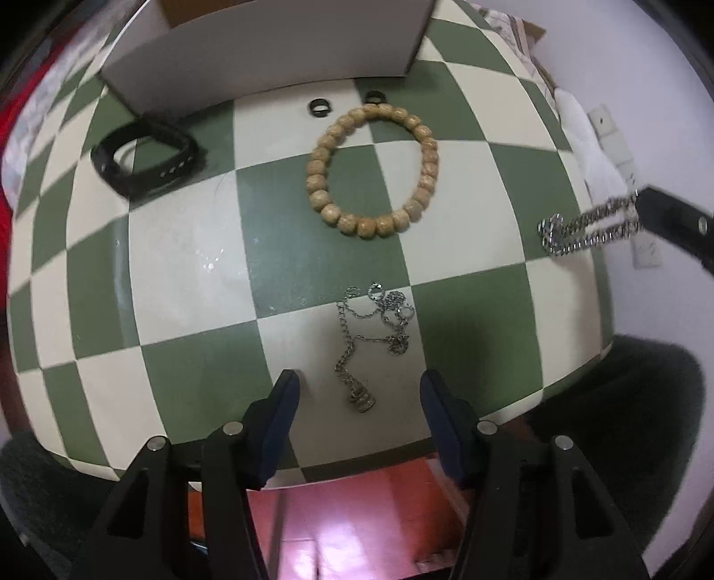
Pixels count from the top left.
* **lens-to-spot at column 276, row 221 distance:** 0.129 m
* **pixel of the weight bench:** not visible
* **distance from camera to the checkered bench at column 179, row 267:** 0.123 m
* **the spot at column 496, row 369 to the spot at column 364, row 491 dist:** 0.620 m
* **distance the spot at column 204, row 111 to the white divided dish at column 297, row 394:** no white divided dish visible
